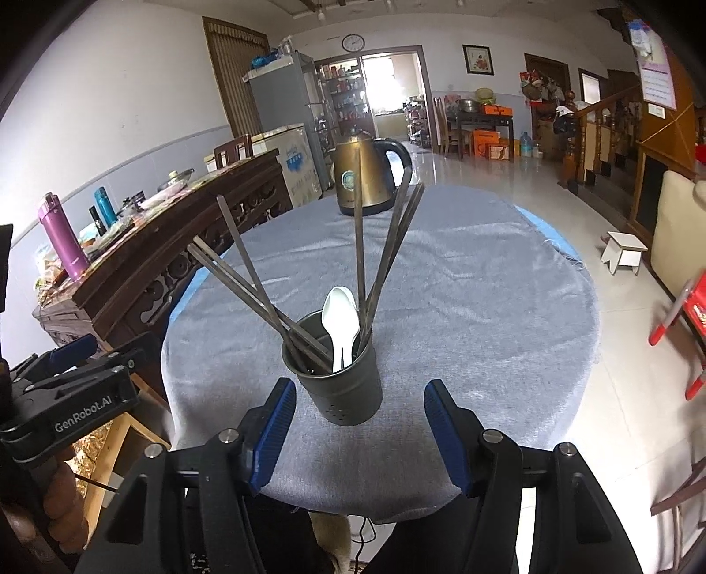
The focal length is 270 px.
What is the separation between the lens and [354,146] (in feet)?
1.874

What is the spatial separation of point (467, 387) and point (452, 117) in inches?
180.66

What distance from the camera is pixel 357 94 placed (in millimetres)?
3500

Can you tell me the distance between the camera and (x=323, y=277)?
487 mm

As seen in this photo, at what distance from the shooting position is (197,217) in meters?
0.600

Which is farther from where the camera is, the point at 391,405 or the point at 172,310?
the point at 172,310

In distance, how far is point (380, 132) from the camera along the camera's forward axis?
4.175m

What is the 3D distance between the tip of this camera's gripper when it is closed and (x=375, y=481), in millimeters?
155

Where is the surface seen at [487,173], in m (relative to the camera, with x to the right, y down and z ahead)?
(1.591, -1.682, 2.730)

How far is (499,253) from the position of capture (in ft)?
1.455

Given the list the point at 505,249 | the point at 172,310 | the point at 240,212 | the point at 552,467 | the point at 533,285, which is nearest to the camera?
the point at 552,467

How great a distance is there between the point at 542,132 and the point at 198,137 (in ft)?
16.520

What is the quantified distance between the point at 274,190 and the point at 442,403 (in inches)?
43.84

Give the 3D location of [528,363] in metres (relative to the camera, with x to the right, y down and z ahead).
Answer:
(0.205, 0.062, 0.276)

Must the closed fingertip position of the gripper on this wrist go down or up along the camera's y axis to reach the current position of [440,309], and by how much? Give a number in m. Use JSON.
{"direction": "up", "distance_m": 0.040}

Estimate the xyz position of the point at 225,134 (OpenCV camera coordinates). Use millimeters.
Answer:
(-1253, -1675, 1946)

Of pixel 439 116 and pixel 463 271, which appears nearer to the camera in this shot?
pixel 463 271

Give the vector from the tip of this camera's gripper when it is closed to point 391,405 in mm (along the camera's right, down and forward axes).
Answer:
(35, 65, 151)

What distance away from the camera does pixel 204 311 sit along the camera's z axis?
48.5cm

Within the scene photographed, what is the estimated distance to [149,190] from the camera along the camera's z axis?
1.247 meters

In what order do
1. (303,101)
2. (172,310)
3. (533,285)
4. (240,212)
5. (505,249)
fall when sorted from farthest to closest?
(303,101)
(240,212)
(172,310)
(505,249)
(533,285)

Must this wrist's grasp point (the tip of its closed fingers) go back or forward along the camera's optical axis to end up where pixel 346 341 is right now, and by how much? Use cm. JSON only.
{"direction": "forward", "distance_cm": 11.0}

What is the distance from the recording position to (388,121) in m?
3.995

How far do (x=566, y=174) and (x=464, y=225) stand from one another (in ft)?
10.081

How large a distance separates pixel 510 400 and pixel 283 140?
7.468 ft

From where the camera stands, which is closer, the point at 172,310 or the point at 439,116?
the point at 172,310

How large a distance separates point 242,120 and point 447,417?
3.162 m
